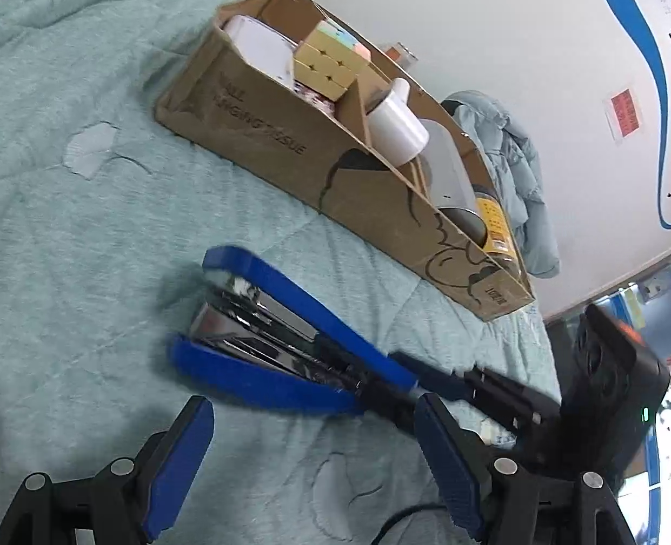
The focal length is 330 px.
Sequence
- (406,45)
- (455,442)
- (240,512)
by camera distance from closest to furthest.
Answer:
(455,442) < (240,512) < (406,45)

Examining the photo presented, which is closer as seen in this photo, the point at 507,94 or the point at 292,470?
the point at 292,470

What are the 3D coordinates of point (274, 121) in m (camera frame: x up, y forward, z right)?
(0.110, 0.220, -0.042)

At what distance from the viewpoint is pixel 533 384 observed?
50.4cm

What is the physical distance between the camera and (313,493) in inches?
6.31

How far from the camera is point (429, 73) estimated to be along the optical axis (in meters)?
1.025

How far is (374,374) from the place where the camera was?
0.584 feet

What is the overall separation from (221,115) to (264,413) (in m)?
0.204

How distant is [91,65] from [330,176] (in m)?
0.216

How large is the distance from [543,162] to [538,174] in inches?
26.92

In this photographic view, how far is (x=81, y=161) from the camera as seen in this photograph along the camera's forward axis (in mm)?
154

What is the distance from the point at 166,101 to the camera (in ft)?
0.684

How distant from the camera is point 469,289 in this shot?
0.388m

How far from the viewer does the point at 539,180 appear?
0.818m

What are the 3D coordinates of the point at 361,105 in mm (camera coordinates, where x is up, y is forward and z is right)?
(163, 295, 28)

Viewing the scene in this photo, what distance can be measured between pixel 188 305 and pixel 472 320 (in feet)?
1.193

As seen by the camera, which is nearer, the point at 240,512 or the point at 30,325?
the point at 30,325

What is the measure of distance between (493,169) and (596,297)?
2.453m

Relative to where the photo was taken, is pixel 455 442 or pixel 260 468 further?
pixel 260 468

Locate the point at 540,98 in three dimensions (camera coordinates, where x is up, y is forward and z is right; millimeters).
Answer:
(739, 1040, 847)

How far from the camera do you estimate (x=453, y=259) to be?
13.48 inches

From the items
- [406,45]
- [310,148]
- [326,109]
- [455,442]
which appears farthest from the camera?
[406,45]

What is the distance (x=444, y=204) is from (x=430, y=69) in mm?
1013
